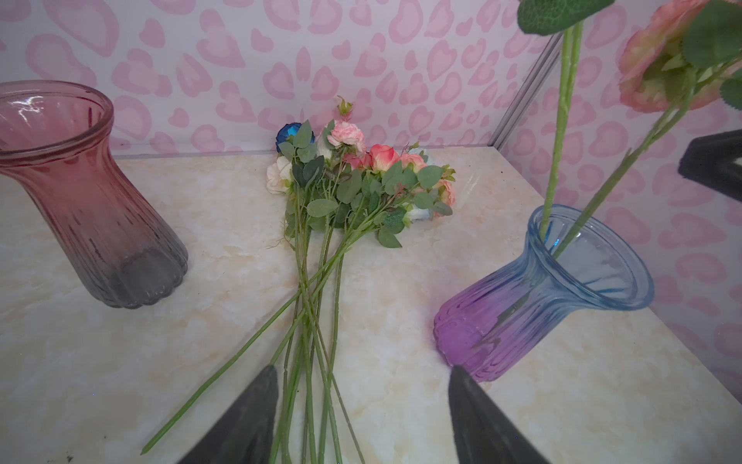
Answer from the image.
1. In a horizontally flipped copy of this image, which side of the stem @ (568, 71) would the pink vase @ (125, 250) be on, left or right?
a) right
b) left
a)
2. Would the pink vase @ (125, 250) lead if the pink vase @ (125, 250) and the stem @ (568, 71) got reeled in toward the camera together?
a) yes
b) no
b)
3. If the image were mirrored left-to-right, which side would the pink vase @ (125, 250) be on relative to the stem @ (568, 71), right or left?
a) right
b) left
a)
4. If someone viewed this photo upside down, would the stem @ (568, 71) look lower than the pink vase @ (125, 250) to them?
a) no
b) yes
b)
